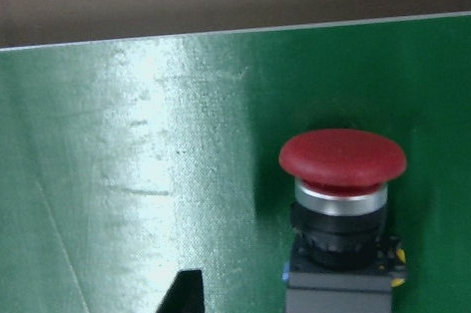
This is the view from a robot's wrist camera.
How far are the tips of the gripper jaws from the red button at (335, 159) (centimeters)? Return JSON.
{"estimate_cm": 4.5}
